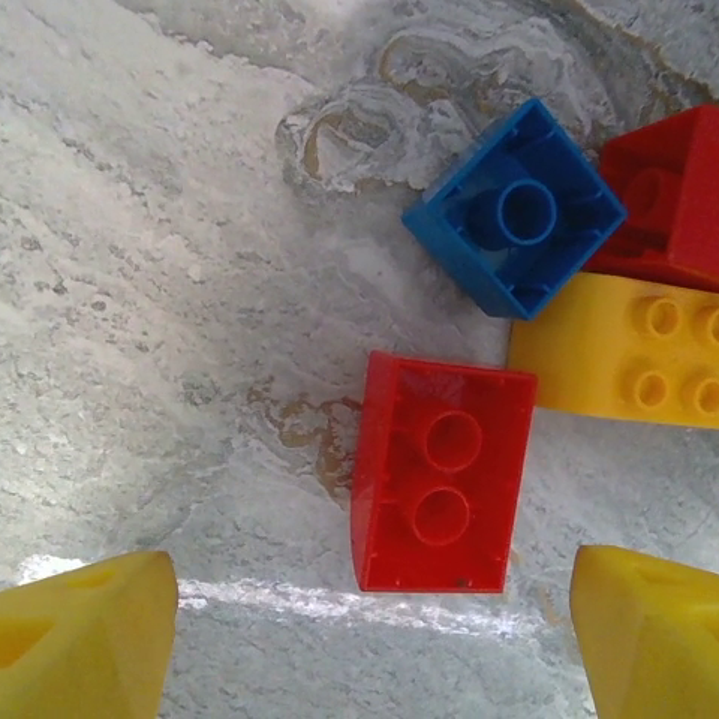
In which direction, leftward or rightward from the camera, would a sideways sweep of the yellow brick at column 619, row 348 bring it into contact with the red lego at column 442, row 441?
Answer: Leftward.
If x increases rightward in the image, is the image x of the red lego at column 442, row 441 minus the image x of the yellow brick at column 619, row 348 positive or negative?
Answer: Negative.
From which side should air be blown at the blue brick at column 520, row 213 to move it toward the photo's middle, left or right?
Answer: Right.
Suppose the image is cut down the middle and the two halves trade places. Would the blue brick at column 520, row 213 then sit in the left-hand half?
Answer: Yes.
